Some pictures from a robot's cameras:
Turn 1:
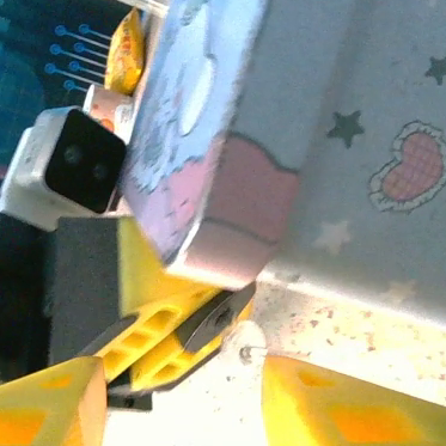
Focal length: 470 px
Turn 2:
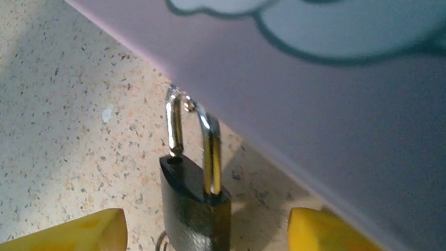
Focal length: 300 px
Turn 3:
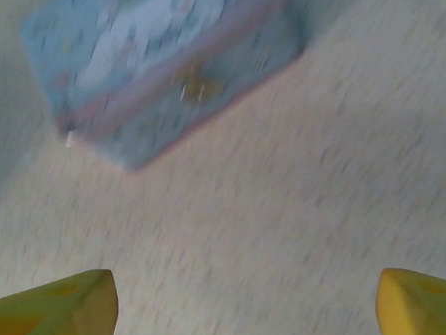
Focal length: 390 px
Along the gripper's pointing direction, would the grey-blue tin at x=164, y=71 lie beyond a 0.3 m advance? no
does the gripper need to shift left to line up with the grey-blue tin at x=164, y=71 yes
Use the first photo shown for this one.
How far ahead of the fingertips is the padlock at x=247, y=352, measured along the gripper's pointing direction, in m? About 0.104 m along the axis.
